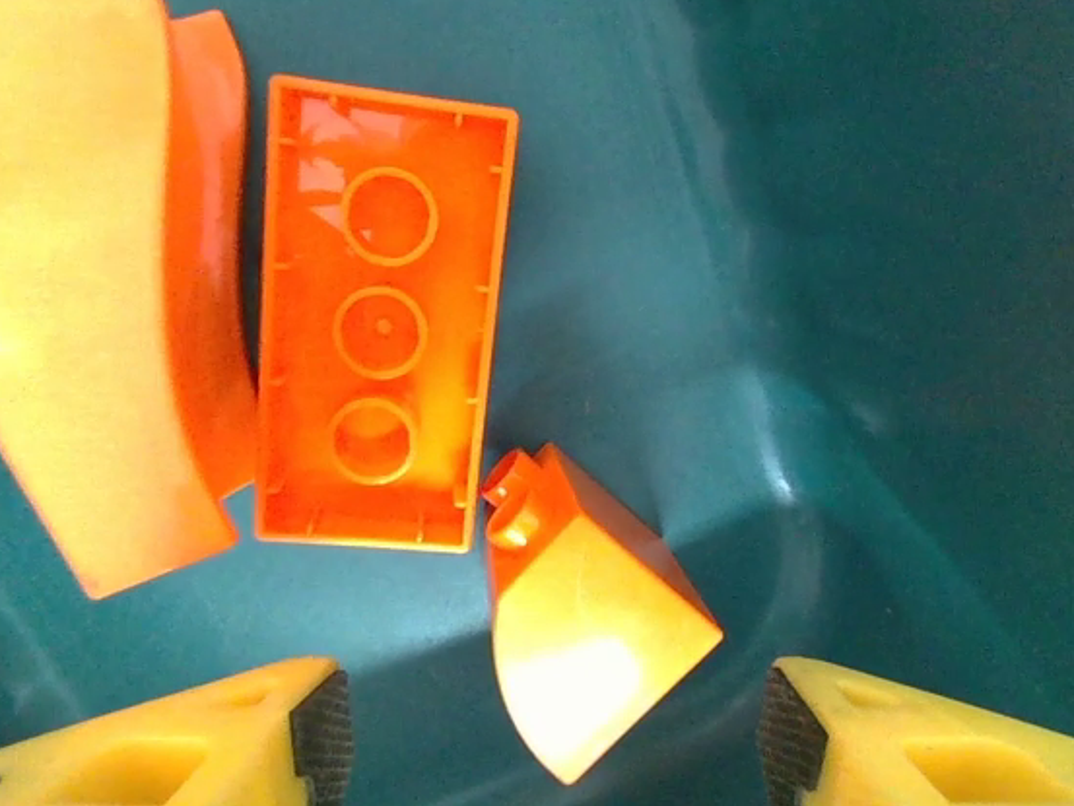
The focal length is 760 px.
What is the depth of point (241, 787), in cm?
6.3
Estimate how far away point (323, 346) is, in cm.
10.5
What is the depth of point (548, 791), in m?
0.145
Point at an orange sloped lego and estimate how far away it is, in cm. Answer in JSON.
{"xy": [595, 628], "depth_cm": 10.2}
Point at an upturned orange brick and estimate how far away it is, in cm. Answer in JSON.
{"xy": [381, 319], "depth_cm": 10.4}
